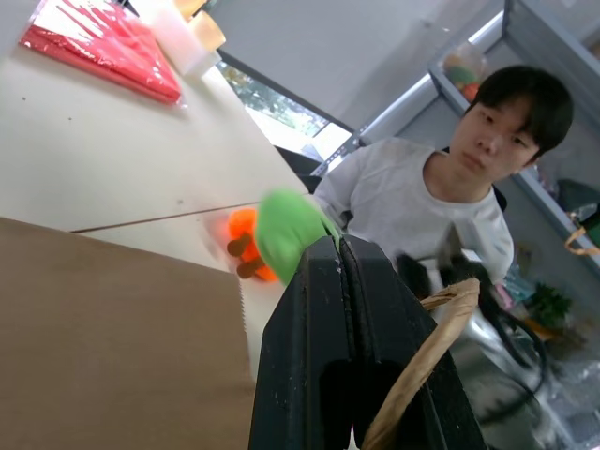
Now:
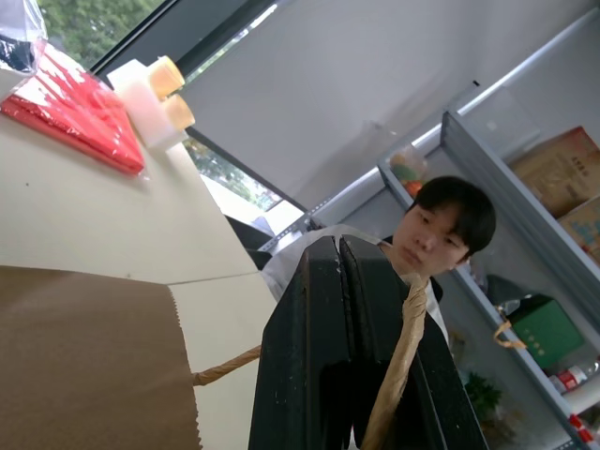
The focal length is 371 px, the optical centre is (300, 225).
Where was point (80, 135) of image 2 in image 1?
[111, 65]
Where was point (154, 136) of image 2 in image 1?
[186, 61]
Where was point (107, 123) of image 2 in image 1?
[137, 51]
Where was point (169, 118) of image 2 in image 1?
[198, 39]
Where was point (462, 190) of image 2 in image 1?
[530, 81]
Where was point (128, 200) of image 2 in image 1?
[170, 129]
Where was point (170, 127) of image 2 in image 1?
[200, 48]
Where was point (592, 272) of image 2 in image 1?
out of view
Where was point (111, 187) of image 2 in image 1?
[151, 118]
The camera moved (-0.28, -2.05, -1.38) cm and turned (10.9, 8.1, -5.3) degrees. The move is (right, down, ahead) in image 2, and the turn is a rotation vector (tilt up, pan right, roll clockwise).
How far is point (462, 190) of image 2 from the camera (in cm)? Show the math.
In image 1: (530, 81)
Lens distortion: small
Without the rotation = (530, 81) rotated by (-10.9, -8.1, 5.3) degrees = (462, 181)
Disparity in y = 181 - 190 = -9 px, too small to triangulate
Estimated depth ≈ 80.7 cm
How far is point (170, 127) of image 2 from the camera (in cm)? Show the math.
In image 1: (200, 48)
Lens distortion: small
Without the rotation = (200, 48) rotated by (-10.9, -8.1, 5.3) degrees = (164, 112)
Disparity in y = 112 - 127 = -15 px
Pixels from centre = 112 - 225 = -113 px
Depth = (focal length · move down - pixels from centre · move ahead) / disparity = (371 · (-2.05) - (-113) · (-1.38)) / (-15) = (-760.55 - 155.94) / (-15) = -916.49 / (-15) = 61.1 cm
